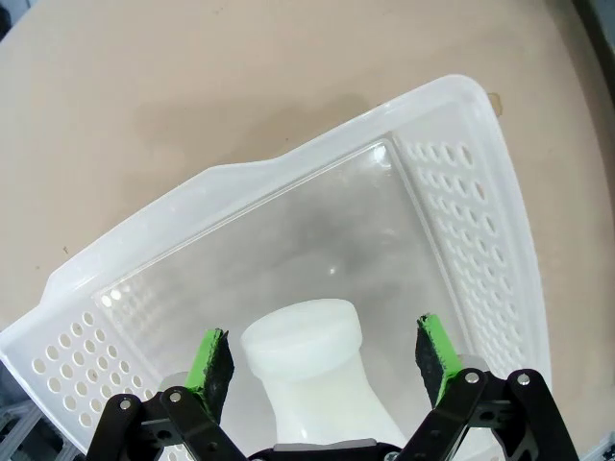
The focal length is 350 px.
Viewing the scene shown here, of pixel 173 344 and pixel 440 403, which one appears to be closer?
pixel 440 403

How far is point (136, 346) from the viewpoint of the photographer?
0.602 feet

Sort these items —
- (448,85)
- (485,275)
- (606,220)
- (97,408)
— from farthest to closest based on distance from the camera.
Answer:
(606,220), (97,408), (485,275), (448,85)

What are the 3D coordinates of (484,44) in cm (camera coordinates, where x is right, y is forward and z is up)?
(8.7, 13.6, 9.3)

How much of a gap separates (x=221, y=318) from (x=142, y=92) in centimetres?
12.2

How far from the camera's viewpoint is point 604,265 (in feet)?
0.56

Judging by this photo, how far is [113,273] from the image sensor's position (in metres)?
0.09

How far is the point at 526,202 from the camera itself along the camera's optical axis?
6.28 inches

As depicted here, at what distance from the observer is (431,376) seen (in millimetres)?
114

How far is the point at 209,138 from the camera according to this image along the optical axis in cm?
15.2

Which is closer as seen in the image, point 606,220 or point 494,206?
point 494,206

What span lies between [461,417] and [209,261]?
0.13 meters

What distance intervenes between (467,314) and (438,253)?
40 millimetres

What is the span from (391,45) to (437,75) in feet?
0.08

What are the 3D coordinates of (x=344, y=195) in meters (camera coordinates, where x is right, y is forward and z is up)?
(0.017, 0.159, 0.018)

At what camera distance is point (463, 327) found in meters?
0.18

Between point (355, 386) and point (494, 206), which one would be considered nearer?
point (494, 206)

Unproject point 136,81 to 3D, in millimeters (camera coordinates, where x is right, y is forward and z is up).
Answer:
(-82, 142, 74)

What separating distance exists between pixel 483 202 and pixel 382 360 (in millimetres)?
124

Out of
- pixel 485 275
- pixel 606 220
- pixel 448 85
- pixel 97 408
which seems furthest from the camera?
pixel 606 220

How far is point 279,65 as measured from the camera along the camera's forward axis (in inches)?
5.60

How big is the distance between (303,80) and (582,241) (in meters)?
0.19

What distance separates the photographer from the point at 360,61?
14.1cm
